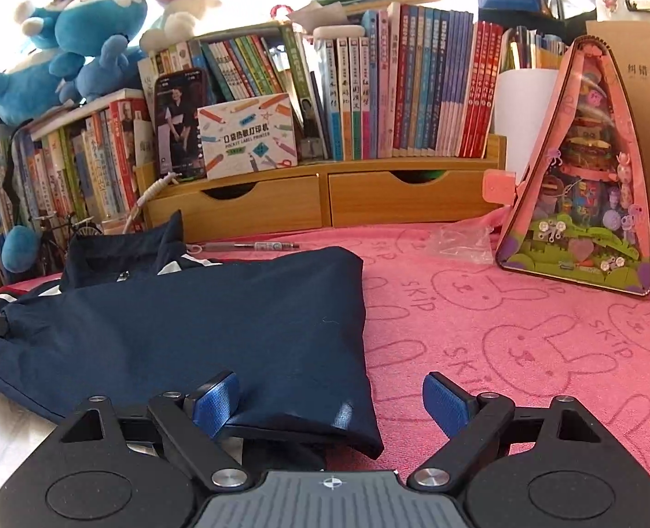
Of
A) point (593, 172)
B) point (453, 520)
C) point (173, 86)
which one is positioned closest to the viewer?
point (453, 520)

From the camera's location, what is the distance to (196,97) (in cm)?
41.2

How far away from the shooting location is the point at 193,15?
14.80 inches

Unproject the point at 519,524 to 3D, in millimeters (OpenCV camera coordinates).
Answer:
(31, 40, 36)

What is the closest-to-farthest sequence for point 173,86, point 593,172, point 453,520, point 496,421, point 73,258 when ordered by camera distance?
point 453,520
point 496,421
point 593,172
point 73,258
point 173,86

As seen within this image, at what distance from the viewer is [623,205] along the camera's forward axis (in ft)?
0.753

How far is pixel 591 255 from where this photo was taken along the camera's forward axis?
262 millimetres

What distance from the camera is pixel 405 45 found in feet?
1.267

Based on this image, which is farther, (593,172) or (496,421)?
(593,172)

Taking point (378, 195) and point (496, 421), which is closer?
point (496, 421)

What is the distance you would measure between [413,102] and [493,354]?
351mm

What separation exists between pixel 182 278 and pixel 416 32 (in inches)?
16.44

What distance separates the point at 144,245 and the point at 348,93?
0.317m

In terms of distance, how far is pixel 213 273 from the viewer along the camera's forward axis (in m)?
0.286

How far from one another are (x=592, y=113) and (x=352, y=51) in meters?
0.284

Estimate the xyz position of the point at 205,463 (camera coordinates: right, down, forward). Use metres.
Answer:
(-0.024, 0.039, 0.057)

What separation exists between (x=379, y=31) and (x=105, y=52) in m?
0.376

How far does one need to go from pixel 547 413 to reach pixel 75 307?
33.5 centimetres

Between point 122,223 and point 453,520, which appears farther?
point 122,223

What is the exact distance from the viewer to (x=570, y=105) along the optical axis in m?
0.217

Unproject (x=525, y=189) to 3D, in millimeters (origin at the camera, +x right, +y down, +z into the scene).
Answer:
(182, -72, 275)

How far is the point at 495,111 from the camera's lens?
410 millimetres

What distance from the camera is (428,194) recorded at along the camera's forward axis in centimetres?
41.9
